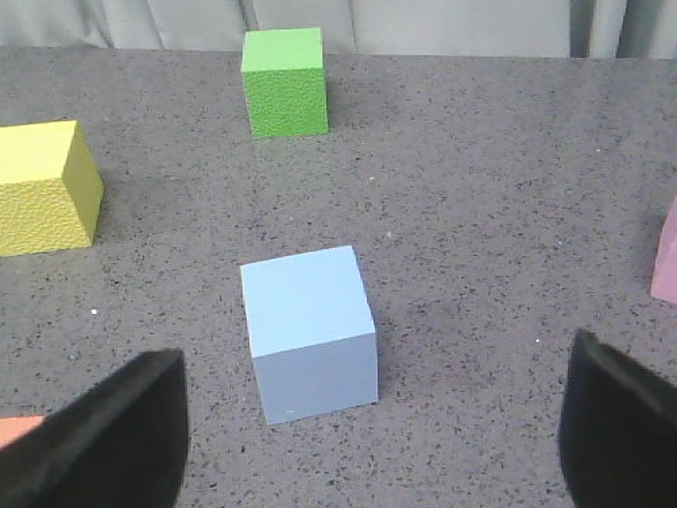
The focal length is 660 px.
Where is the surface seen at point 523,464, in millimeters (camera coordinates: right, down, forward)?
(92, 104, 328)

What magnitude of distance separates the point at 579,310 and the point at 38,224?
1.123 feet

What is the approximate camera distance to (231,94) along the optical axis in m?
0.580

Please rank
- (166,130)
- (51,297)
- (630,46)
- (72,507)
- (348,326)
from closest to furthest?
(72,507)
(348,326)
(51,297)
(166,130)
(630,46)

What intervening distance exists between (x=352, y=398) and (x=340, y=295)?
0.059 metres

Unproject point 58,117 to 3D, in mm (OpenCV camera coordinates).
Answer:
(-235, -115, 571)

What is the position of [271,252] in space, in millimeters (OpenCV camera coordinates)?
(-44, -1, 442)

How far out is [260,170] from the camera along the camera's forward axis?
50.4 centimetres

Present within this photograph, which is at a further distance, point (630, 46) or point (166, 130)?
point (630, 46)

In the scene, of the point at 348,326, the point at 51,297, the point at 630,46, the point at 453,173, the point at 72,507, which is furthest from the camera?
the point at 630,46

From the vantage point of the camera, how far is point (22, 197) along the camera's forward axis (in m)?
0.419

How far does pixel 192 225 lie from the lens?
46.6 centimetres

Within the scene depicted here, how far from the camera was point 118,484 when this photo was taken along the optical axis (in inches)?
3.45

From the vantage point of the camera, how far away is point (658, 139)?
0.501 metres

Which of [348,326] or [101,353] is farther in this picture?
[101,353]

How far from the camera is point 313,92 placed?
19.78 inches

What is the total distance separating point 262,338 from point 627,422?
0.238m

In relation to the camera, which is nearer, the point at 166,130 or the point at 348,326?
the point at 348,326

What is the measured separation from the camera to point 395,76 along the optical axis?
0.589 meters

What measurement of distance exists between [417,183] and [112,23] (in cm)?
35.4

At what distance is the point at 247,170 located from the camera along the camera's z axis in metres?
0.505

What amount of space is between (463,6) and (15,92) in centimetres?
40.4

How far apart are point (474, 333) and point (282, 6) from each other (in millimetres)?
358
